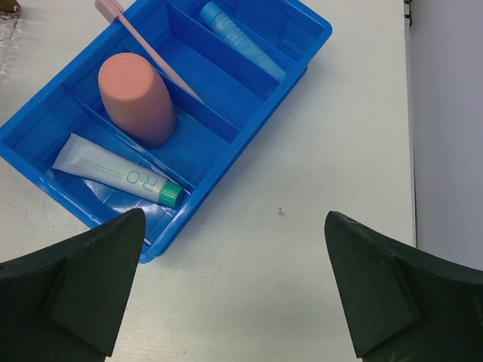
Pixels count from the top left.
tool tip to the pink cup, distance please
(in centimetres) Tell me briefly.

The pink cup is 19.3 centimeters away.

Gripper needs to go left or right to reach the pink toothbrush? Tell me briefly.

It's left for the pink toothbrush.

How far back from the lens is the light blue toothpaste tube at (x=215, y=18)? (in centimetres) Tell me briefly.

The depth is 40.1 centimeters.

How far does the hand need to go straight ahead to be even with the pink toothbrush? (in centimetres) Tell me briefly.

25.7 centimeters along the approach axis.

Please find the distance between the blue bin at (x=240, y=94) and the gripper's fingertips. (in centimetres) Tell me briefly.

Around 29.4 centimeters to the blue bin.

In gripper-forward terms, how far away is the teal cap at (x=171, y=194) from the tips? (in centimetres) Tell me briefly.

About 12.4 centimeters along the axis.

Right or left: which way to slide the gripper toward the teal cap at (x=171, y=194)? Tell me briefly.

Looks like left.

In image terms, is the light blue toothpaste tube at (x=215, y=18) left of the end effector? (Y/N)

Y

